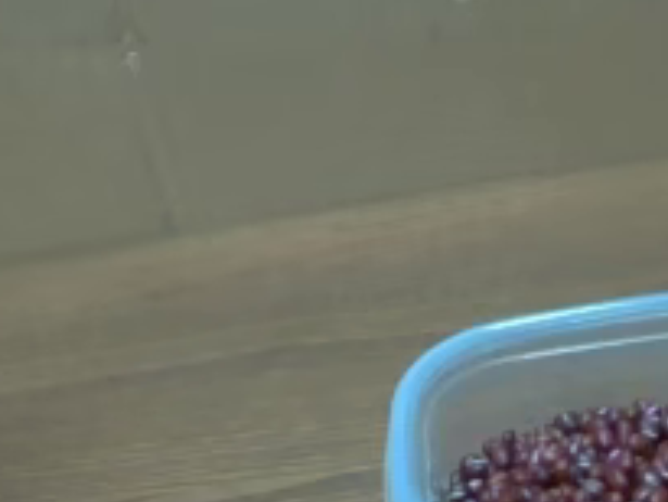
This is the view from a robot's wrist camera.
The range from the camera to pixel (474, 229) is 57.2cm.
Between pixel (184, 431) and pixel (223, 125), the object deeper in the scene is pixel (223, 125).
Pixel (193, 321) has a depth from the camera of 54.3cm.
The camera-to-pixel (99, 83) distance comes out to 61.2cm.
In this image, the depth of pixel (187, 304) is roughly 56.0cm.
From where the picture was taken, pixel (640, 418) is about 32.8cm away.
